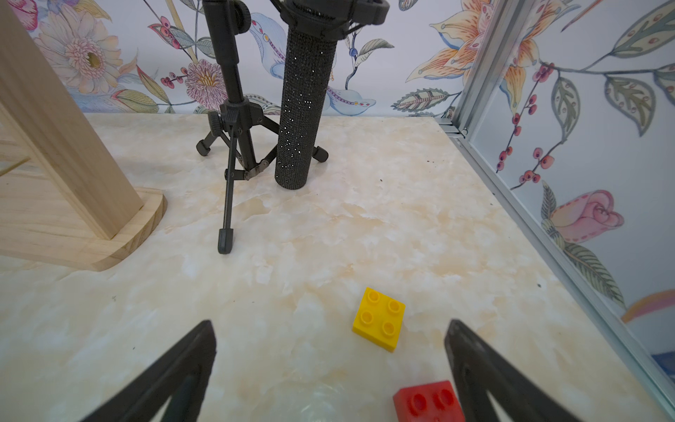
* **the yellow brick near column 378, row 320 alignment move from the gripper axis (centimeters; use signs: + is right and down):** 3.5, 6.3
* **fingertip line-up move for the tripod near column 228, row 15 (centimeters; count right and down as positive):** -7.9, -12.6
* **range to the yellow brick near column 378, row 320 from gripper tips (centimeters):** 9.2
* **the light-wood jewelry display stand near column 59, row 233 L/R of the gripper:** left
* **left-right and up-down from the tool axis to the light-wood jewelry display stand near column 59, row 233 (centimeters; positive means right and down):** -24.4, 3.0
